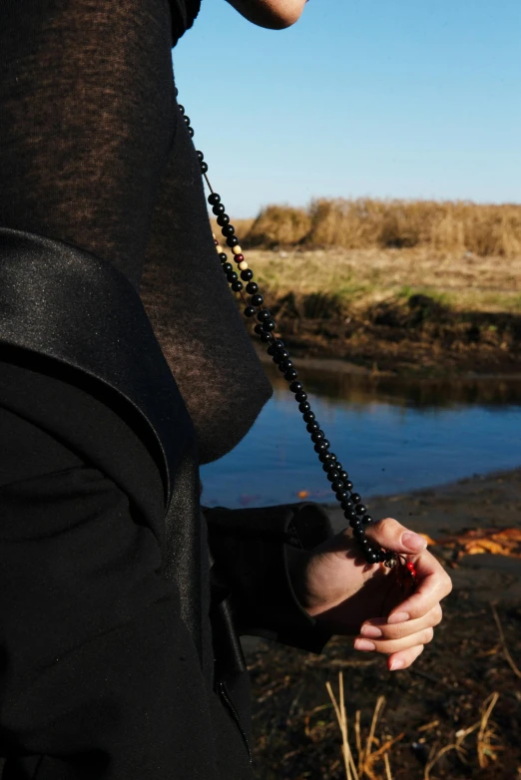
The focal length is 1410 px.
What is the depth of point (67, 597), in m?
0.789
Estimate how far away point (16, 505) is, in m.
0.788
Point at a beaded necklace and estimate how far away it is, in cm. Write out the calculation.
Location: (291, 376)
Edges: (176, 89), (399, 580)
Size in pixels = sqrt((399 - 176)^2 + (580 - 89)^2) = 539 px
Actual size ≈ 41.0 cm
Depth = focal length * actual size / size in pixels = 1410 * 41.0 / 539 = 107.3 cm
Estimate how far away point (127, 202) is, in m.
0.846
